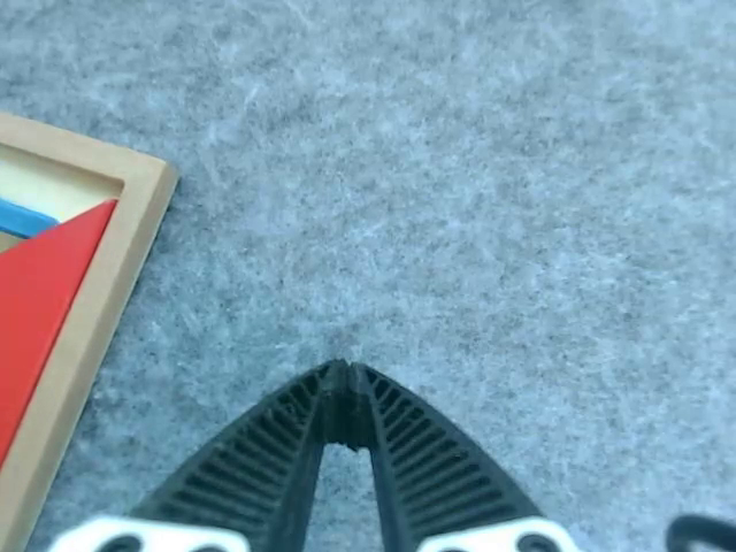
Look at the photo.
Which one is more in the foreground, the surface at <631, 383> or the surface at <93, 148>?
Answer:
surface at <631, 383>
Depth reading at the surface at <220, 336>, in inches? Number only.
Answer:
5.7
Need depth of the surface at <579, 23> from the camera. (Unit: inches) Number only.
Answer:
5.9
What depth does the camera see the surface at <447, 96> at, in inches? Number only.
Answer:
6.0
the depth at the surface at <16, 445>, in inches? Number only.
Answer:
5.4
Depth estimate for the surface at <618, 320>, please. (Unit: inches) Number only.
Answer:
5.3
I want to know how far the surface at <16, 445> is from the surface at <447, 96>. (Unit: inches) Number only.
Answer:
6.0
